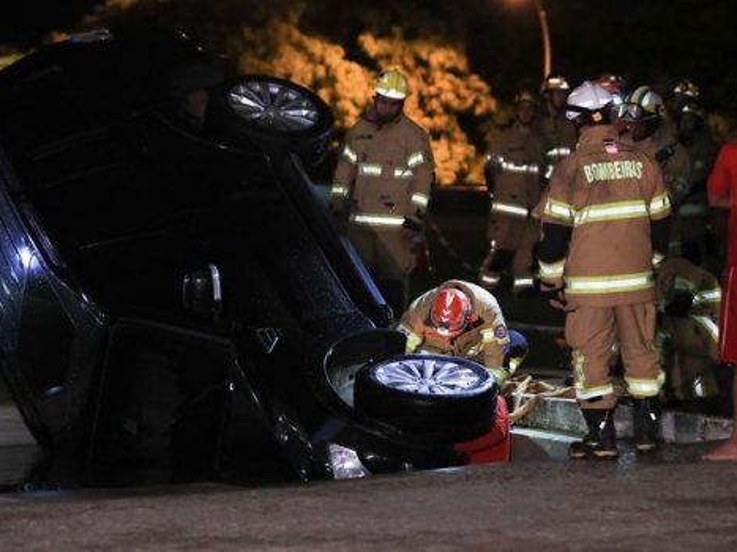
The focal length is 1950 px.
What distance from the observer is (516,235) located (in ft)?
53.9

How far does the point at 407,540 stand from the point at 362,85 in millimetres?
41122

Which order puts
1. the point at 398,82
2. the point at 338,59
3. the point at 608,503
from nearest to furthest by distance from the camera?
the point at 608,503 → the point at 398,82 → the point at 338,59

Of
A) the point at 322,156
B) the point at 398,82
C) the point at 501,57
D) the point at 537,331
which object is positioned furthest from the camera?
the point at 501,57

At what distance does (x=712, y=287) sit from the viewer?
458 inches

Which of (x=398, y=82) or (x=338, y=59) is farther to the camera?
(x=338, y=59)

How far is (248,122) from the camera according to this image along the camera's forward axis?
32.8 feet

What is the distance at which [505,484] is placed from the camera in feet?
25.1

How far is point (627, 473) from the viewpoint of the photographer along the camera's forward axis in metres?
7.95

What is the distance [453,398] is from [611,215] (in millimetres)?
1057

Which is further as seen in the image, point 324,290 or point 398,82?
point 398,82

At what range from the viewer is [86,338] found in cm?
891

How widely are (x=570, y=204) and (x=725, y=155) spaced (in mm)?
695

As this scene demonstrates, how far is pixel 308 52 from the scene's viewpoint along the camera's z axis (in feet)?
156

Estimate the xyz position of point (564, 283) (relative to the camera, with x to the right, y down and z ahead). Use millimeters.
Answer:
(858, 31, 8580)

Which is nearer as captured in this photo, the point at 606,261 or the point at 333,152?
the point at 606,261

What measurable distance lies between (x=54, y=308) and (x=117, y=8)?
4083 cm

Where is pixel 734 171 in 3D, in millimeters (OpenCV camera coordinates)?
(1570, -450, 8406)

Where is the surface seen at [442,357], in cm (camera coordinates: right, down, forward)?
(35, 38, 914)

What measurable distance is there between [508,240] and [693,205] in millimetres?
1554

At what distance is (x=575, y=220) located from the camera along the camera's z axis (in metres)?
8.56

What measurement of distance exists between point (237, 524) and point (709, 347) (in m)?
5.26

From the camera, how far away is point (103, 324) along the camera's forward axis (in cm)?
876
